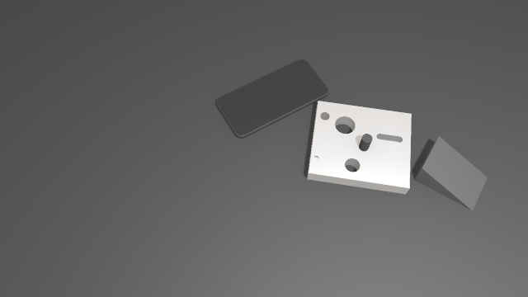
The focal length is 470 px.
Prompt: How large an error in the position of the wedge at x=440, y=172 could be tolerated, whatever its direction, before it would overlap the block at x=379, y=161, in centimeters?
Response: About 1.1 centimeters.

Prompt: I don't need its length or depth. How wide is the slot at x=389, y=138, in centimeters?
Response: About 1.0 centimeters.

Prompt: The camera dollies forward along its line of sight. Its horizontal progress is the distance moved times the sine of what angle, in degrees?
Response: About 28°.

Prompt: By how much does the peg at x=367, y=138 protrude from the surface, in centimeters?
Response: About 2.5 centimeters.

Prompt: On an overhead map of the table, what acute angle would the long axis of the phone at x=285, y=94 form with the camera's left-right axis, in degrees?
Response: About 30°.

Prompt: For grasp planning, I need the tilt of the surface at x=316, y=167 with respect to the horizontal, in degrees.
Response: About 0°.

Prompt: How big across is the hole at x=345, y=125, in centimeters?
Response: About 2.9 centimeters.

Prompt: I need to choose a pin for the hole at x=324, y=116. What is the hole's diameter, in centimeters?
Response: About 1.3 centimeters.

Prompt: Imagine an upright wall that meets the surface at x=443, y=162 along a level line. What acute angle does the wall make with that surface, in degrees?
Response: About 67°.

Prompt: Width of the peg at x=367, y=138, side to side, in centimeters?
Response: About 1.4 centimeters.

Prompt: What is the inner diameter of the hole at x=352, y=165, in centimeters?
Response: About 2.0 centimeters.

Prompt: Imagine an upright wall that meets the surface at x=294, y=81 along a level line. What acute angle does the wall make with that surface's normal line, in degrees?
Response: About 0°.

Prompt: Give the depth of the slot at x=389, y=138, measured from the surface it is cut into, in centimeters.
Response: About 1.4 centimeters.

